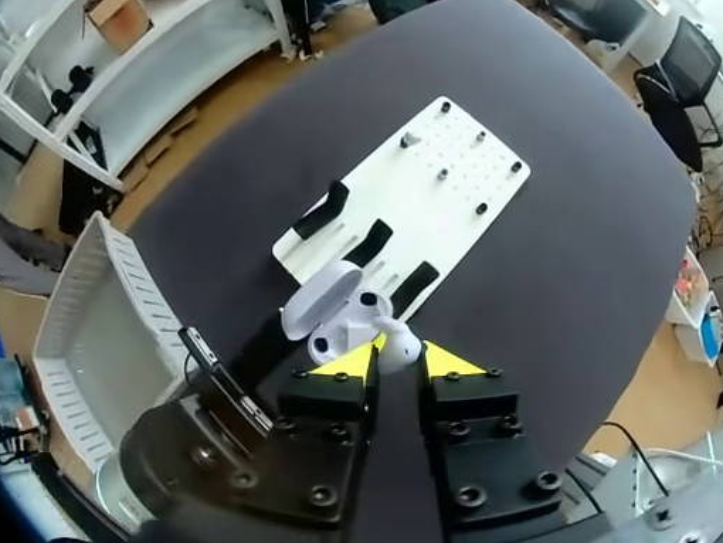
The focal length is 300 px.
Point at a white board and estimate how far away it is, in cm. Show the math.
Location: (399, 187)
Edge pixels: (357, 167), (454, 264)
Apparent span = √((454 - 357)² + (264 - 167)²) = 137 px
Real span ≈ 15.7 cm
Depth = focal length × real span / apparent span = 300 × 15.7 / 137 = 34.4 cm
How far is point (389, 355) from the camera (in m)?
0.103
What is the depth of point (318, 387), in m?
0.075
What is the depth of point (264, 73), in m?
1.213
